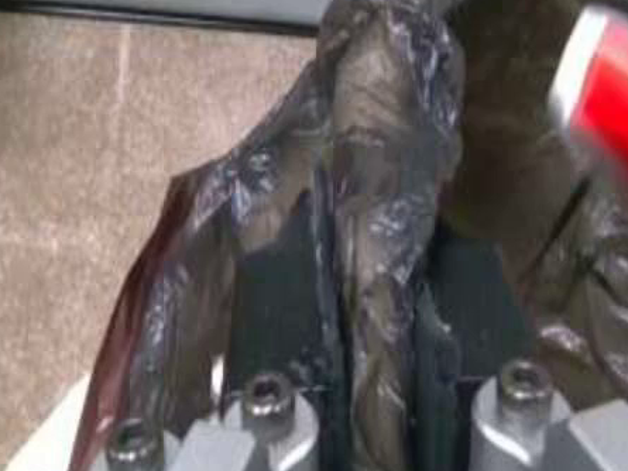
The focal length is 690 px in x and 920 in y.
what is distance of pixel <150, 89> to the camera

799 mm

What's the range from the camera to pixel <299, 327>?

111 mm

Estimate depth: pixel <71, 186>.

704 mm

